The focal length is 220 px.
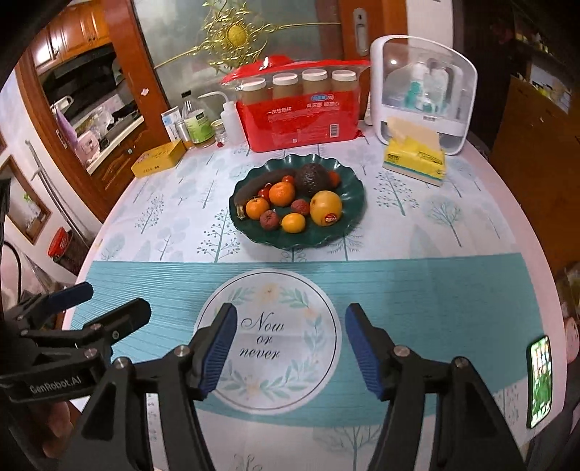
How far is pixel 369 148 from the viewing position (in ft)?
1.567

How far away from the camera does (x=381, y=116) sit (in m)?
0.409

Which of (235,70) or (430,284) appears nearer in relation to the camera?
(430,284)

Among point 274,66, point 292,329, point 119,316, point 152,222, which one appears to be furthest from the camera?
point 152,222

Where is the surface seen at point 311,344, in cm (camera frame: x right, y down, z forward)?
(2.6, 11.7, 25.6)

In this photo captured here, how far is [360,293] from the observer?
0.284 m

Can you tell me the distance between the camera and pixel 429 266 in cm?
28.7

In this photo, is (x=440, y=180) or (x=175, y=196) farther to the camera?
(x=175, y=196)

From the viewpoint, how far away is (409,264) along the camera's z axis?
0.966ft

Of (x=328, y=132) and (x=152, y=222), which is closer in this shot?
(x=152, y=222)

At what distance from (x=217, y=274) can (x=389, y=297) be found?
0.844 ft

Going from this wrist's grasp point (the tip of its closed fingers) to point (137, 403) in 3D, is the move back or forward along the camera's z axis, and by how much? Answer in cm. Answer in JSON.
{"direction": "back", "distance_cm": 8.0}

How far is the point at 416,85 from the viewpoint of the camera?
1.233 feet

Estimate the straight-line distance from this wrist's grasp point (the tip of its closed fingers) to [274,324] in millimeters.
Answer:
162

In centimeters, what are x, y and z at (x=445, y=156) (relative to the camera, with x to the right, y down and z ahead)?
(40.3, -24.1, 43.5)

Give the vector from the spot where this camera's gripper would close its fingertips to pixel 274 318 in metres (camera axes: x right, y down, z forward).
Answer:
(-0.022, 0.054, 0.153)

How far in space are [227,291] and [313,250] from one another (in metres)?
0.143

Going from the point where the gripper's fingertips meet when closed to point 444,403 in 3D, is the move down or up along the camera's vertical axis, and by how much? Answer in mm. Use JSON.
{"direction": "down", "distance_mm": 18}

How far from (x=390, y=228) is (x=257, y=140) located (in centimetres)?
36.6

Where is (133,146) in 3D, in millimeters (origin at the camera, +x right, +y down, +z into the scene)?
(-1202, -784, 1236)

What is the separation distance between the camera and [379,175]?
41.4 centimetres

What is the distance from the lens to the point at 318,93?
386 mm

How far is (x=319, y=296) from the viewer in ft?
0.954

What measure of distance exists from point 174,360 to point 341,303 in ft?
0.794

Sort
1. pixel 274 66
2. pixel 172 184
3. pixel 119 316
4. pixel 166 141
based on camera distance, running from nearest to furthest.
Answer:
pixel 119 316 < pixel 274 66 < pixel 172 184 < pixel 166 141

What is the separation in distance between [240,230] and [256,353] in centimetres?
18.6

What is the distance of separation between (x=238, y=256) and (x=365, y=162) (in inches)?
13.25
